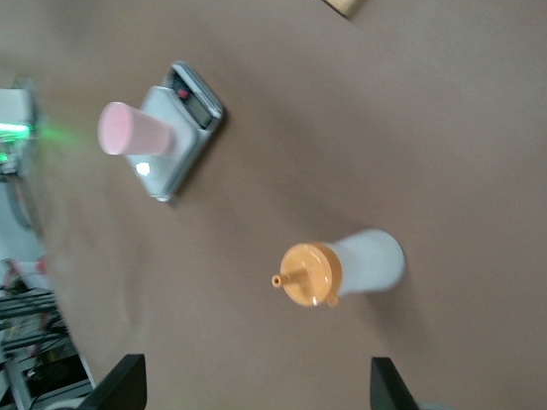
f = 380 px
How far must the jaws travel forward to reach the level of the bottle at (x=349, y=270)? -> It's 7.0 in.
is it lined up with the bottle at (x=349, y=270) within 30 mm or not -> No
